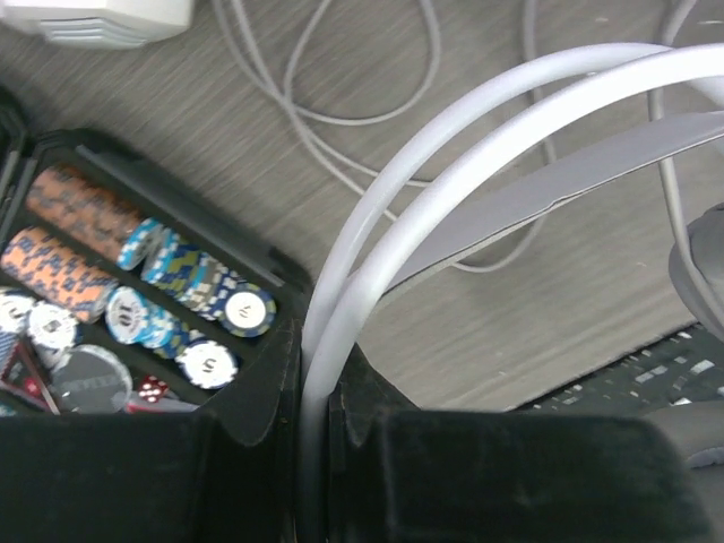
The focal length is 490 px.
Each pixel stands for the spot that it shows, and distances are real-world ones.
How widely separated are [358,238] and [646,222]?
0.30m

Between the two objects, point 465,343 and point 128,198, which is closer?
point 128,198

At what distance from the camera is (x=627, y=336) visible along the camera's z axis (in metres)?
0.37

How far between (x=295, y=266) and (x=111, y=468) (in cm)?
32.4

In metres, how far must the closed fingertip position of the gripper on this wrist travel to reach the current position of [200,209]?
0.21

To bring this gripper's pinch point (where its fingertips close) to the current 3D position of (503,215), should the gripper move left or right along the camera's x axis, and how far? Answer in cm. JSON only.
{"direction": "right", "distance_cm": 4.8}

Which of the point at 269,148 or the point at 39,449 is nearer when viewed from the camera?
the point at 39,449

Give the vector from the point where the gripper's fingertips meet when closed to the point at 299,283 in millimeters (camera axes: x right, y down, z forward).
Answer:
(-28, -11, 183)

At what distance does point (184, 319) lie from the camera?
1.069ft

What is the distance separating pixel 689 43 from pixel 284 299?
29.4 centimetres

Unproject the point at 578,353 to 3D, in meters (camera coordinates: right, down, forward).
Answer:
(0.161, 0.062, 0.379)

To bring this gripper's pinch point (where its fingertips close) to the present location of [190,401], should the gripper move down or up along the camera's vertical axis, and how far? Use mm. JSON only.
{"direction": "down", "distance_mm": 77}

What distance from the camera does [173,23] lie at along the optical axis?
0.847 ft

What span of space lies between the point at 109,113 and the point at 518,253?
30.9cm

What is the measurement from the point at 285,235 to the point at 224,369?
0.349 feet

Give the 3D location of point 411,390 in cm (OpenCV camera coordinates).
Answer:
(3.9, 9.6, 39.7)

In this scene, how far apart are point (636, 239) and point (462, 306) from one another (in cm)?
12.5

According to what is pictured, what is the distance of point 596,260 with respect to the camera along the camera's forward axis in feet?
1.17

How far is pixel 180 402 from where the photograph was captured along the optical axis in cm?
35.3

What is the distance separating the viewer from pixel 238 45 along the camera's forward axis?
12.54 inches

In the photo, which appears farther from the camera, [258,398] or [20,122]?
[20,122]

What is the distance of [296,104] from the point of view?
0.33 meters

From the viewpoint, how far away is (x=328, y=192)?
1.143 ft

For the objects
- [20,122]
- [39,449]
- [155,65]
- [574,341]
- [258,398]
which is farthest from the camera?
[574,341]

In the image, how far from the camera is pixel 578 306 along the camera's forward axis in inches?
14.47

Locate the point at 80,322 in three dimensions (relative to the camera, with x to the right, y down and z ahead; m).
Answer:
(-0.200, 0.037, 0.331)

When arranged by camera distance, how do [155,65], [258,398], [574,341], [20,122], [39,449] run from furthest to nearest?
[574,341]
[155,65]
[20,122]
[258,398]
[39,449]
